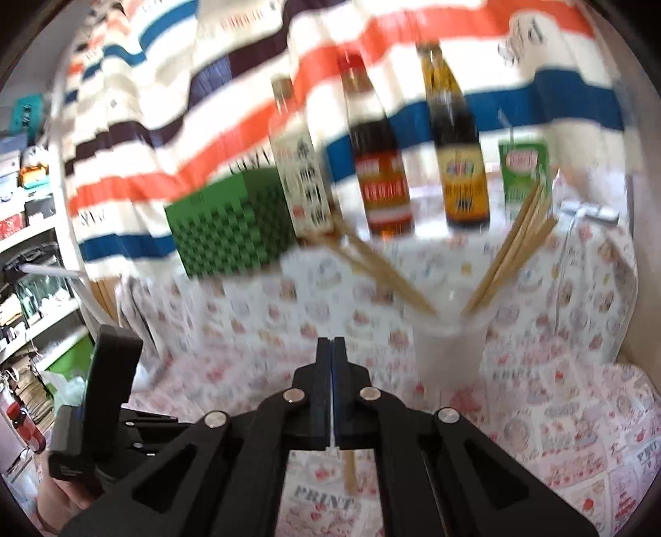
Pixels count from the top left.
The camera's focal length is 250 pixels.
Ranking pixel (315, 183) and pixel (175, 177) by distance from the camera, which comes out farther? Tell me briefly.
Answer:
Depth comparison of pixel (315, 183) and pixel (175, 177): the farther is pixel (175, 177).
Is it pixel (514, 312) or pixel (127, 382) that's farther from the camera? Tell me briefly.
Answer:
For pixel (514, 312) versus pixel (127, 382), the deeper object is pixel (514, 312).
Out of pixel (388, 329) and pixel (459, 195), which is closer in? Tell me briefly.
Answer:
Out of pixel (388, 329) and pixel (459, 195), closest to the camera is pixel (459, 195).
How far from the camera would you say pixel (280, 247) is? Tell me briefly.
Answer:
The distance from the camera to pixel (280, 247) is 13.5 inches.
